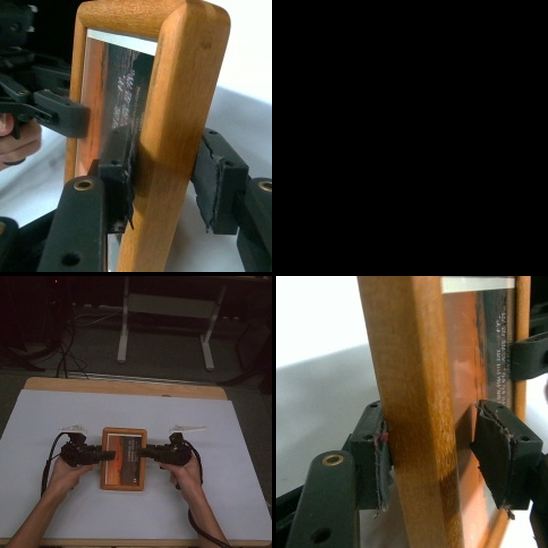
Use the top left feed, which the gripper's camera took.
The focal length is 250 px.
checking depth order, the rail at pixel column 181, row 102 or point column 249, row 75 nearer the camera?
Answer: the rail at pixel column 181, row 102
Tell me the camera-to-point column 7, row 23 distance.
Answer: 200 mm
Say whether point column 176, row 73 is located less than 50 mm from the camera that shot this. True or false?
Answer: false
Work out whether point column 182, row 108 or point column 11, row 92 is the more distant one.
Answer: point column 11, row 92
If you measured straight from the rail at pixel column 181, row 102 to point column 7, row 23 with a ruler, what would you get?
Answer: 188 mm
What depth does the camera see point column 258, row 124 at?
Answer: 189 mm
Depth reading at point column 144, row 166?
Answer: 88 mm
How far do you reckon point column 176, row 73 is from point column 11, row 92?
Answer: 132 mm
